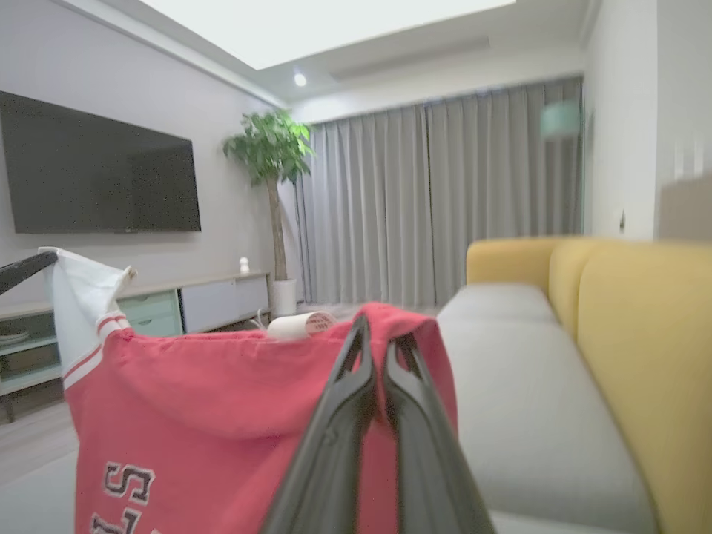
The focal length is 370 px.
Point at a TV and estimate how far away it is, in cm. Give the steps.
Location: (93, 166)
Edge pixels: (5, 162), (193, 162)
Size in the image = 193 - 5 = 188 px
True size ~ 117.8 cm
Distance = focal length * true size / size in the image = 370 * 117.8 / 188 = 231.8 cm
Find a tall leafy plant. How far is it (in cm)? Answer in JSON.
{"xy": [268, 149], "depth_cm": 329.4}
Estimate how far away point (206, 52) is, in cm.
293.7
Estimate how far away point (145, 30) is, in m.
2.48
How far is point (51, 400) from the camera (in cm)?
185.3
